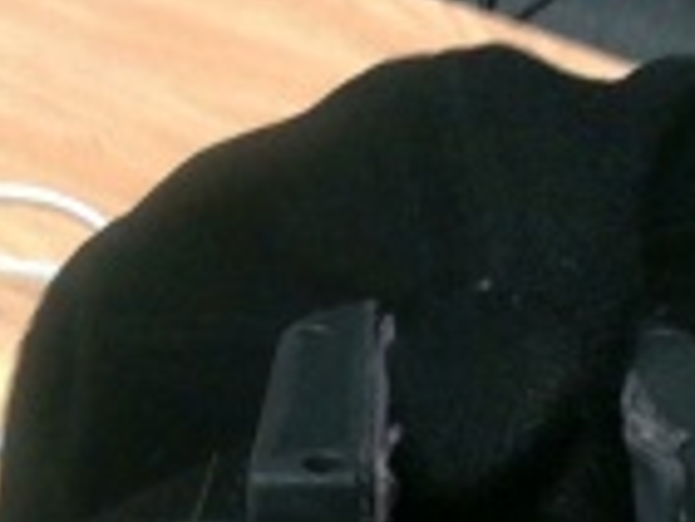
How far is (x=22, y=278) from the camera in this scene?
0.406 metres

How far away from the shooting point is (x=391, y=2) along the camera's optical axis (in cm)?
56.0

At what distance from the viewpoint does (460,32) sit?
540mm

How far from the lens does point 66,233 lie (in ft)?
1.391

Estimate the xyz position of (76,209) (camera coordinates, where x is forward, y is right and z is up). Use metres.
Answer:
(0.432, -0.108, 0.020)

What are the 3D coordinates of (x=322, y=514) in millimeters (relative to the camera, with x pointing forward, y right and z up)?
(73, -2, -17)

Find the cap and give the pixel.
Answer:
[515,253]

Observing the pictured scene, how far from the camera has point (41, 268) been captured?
0.405 metres

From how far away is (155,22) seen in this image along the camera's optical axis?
0.543 meters

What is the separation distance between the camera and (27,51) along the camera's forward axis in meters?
0.521

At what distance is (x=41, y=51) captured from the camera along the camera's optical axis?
1.711 feet
